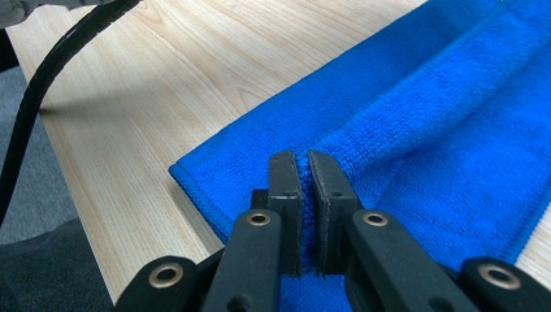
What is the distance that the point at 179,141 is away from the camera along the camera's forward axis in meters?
0.187

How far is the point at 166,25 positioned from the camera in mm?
279

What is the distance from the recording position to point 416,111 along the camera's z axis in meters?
0.132

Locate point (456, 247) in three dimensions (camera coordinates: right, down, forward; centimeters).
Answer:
(7.8, 3.9, 12.0)

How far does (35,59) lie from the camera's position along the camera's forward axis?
0.257 metres

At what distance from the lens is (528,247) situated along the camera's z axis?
0.121 m

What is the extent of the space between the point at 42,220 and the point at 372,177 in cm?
102.8

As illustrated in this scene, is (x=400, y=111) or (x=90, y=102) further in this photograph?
(x=90, y=102)

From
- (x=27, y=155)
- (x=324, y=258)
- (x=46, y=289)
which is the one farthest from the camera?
(x=27, y=155)

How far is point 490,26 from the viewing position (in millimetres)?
168

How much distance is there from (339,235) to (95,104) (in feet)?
0.710

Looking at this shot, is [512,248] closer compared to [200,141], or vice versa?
[512,248]

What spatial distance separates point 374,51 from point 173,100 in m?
0.158

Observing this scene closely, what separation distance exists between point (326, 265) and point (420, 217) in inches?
3.12

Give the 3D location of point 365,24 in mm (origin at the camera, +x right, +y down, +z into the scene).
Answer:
(83, -120, 256)

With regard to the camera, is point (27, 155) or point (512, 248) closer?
point (512, 248)

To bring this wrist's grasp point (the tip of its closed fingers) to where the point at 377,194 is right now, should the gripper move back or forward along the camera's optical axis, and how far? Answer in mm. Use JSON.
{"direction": "forward", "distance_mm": 31}

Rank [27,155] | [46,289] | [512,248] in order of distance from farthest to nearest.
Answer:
[27,155] > [46,289] > [512,248]

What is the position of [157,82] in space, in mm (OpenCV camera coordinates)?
(-94, -59, 226)

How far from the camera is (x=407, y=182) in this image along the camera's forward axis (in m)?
0.151

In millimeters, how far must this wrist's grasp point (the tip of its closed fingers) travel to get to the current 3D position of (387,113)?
54

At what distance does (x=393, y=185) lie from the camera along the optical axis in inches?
5.89

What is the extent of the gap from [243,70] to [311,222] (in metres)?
0.170

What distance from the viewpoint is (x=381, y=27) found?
251mm

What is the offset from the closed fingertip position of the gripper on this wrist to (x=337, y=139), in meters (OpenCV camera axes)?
(0.018, -0.013, 0.011)

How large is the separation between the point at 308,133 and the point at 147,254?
111mm

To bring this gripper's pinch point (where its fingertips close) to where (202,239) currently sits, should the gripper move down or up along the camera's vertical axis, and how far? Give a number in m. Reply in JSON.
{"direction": "down", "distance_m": 0.037}
